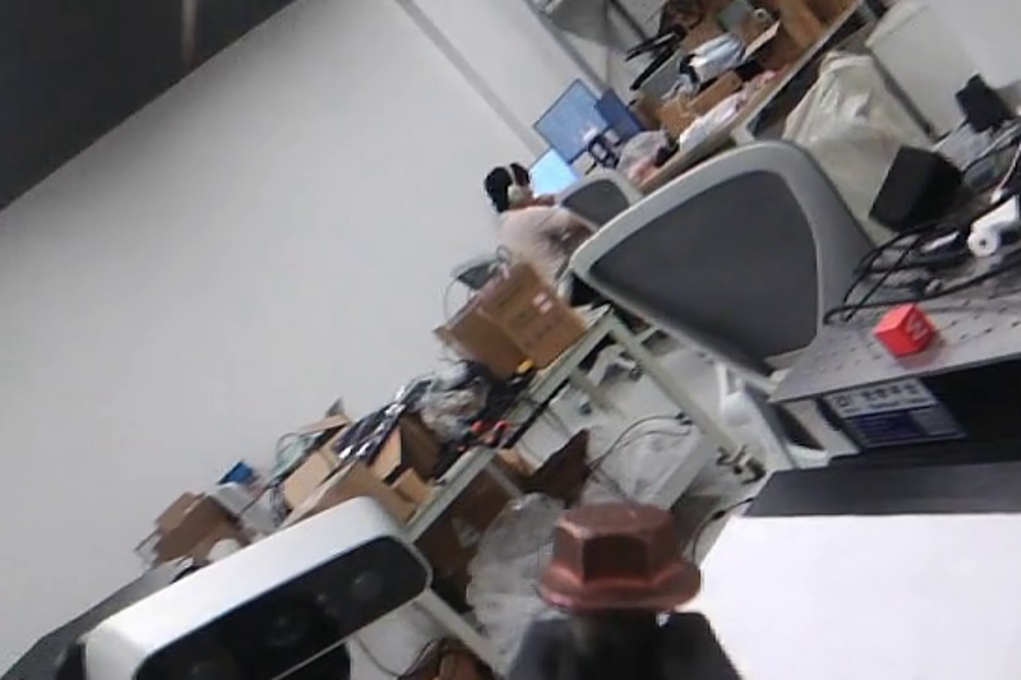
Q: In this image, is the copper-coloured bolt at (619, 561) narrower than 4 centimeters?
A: yes
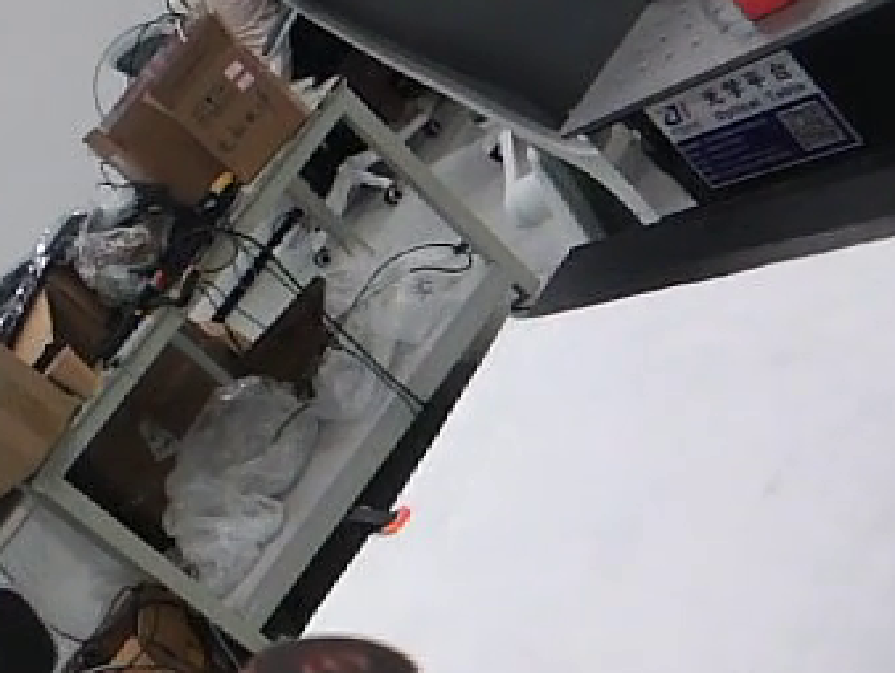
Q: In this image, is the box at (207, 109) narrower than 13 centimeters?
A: no
